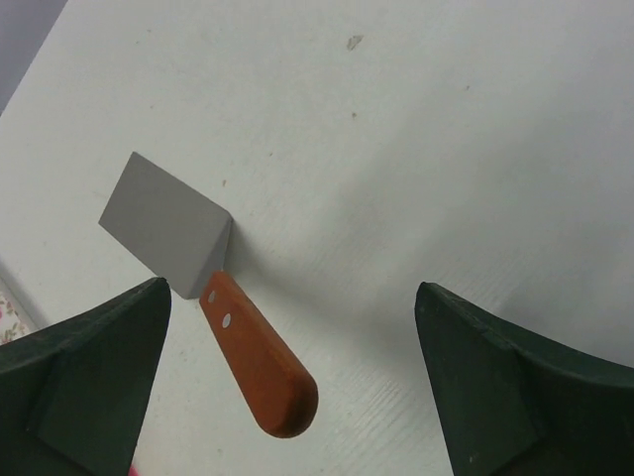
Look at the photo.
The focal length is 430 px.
more distant of the surface at (291, 245) / the surface at (523, 271): The surface at (291, 245)
direct distance the surface at (523, 271)–the surface at (261, 320): 5.0 inches
depth at the surface at (261, 320): 7.6 inches
